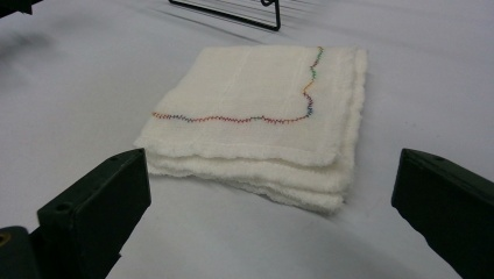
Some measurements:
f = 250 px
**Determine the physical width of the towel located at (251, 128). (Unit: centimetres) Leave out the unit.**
14.5

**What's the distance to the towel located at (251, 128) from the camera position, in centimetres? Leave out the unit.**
17.0

